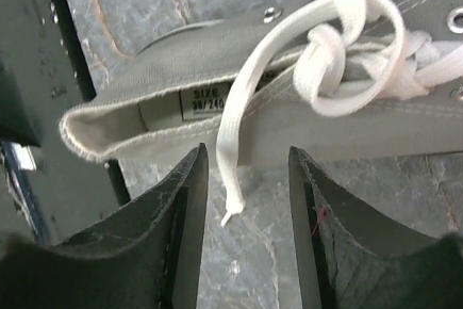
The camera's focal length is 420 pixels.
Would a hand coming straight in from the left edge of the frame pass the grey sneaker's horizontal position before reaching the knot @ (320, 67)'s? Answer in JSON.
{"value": "no"}
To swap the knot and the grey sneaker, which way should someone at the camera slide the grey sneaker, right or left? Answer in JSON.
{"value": "left"}
